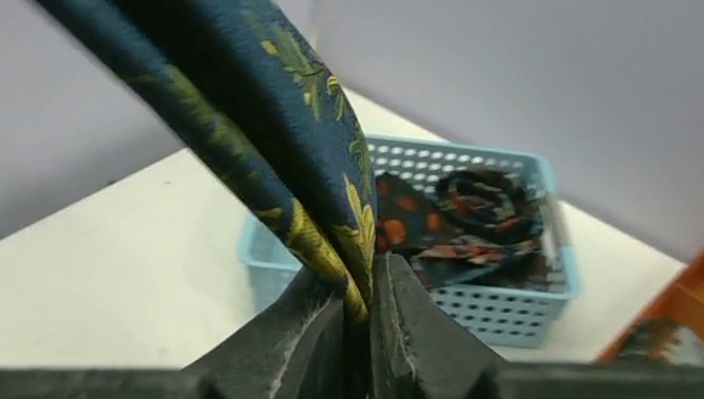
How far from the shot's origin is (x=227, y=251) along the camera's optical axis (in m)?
0.65

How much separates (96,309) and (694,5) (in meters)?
0.62

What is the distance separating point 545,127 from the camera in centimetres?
72.5

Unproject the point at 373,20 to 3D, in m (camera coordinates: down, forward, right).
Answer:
(-0.238, 0.824, 0.029)

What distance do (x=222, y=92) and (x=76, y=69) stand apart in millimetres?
639

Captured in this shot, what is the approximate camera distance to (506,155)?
67.7 centimetres

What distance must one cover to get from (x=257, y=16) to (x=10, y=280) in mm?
608

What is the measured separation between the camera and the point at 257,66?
84 millimetres

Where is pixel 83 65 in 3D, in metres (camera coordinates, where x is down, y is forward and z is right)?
(-0.141, 0.654, -0.280)

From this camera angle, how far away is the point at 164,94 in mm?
77

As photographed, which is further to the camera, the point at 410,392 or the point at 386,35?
the point at 386,35

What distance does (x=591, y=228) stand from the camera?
0.71 meters

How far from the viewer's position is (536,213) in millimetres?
627

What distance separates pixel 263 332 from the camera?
9.3cm

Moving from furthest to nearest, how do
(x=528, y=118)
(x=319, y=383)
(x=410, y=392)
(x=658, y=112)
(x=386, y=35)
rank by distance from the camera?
1. (x=386, y=35)
2. (x=528, y=118)
3. (x=658, y=112)
4. (x=319, y=383)
5. (x=410, y=392)

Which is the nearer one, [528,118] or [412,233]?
[412,233]

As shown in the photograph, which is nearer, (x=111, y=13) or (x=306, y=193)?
(x=111, y=13)

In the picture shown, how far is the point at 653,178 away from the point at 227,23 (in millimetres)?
680

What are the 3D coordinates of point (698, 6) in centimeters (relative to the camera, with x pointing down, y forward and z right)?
(-17.8, 55.7, 32.0)

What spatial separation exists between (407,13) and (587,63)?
0.24 m

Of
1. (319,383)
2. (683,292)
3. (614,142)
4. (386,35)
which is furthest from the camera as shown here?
(386,35)

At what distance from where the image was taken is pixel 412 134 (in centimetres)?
83.2

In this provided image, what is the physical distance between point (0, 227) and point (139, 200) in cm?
14.6
